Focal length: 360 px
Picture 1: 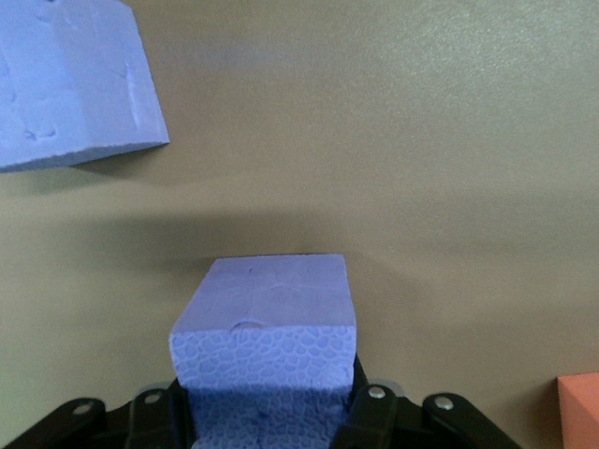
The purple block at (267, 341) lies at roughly 0.110 meters from the camera.
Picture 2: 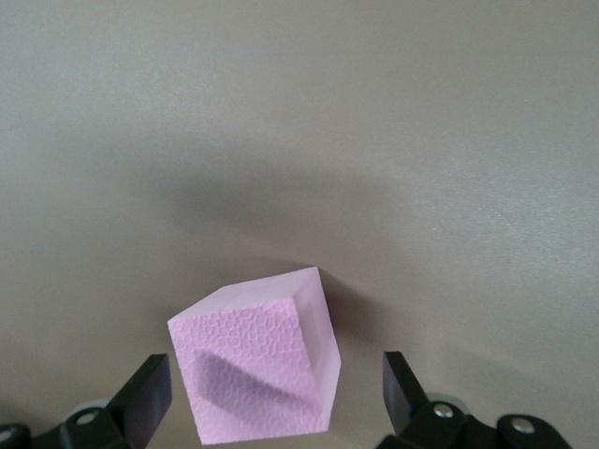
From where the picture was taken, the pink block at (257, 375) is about 0.155 meters away.
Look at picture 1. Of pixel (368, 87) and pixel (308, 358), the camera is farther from pixel (368, 87).
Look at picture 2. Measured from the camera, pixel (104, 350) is 0.240 meters away.
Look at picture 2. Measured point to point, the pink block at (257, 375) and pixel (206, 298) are 0.053 meters apart.
